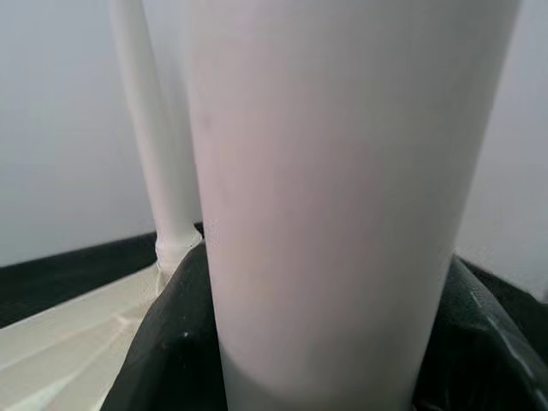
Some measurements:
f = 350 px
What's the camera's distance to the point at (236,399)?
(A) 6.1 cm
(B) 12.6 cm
(A) 6.1 cm
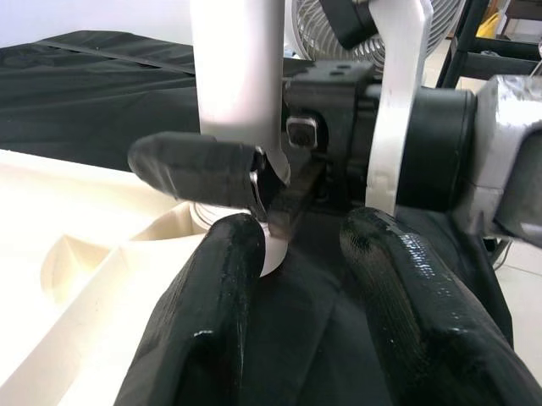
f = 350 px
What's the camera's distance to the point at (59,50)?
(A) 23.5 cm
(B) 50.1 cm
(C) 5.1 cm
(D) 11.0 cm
(B) 50.1 cm
